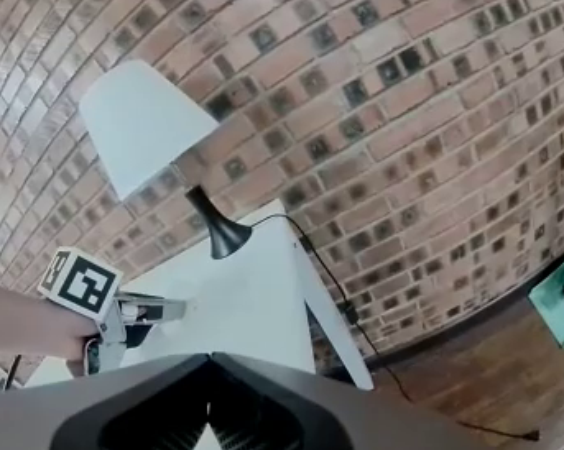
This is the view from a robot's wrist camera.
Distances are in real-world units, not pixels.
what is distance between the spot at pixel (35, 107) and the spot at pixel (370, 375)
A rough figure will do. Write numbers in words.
One hundred thirty-five centimetres.

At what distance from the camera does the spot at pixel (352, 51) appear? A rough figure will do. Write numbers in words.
Forty-four centimetres.

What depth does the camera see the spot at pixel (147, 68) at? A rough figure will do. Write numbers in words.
Thirty-one centimetres.

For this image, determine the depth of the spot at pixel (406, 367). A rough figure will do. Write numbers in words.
Eighty-four centimetres.

